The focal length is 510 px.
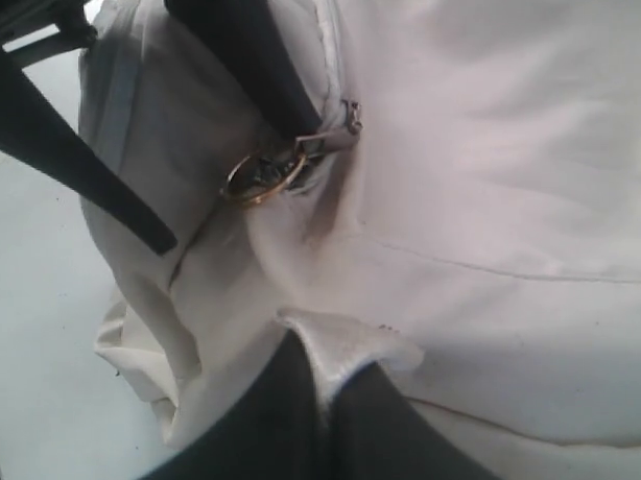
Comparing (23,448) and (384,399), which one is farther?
(23,448)

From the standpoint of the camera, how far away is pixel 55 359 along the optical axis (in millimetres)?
320

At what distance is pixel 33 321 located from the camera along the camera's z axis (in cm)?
33.2

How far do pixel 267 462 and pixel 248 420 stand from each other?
0.040ft

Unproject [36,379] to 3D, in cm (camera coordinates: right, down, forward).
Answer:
(-17.0, 8.3, 31.5)

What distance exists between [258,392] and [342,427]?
16mm

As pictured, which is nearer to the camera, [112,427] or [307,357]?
[307,357]

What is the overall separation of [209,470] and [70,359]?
0.295m

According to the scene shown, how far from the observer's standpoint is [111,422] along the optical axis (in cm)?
29.9

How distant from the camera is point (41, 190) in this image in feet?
1.242

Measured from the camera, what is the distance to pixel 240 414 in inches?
3.06

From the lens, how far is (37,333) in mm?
329

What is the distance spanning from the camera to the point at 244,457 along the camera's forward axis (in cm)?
6.5

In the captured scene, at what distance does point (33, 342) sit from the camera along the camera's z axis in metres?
0.326

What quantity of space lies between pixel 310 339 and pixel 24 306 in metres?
0.302

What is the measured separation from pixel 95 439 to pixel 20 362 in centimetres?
7.2

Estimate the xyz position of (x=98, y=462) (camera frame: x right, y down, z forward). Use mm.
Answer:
(-121, 121, 290)

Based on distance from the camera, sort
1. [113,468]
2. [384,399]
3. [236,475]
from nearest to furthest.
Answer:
[236,475], [384,399], [113,468]

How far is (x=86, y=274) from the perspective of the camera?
13.62 inches

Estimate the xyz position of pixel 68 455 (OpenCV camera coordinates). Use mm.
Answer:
(-140, 119, 294)

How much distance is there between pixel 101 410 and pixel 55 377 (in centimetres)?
3.8

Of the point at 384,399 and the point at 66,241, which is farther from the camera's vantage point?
the point at 66,241

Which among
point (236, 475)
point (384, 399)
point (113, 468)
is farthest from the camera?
point (113, 468)
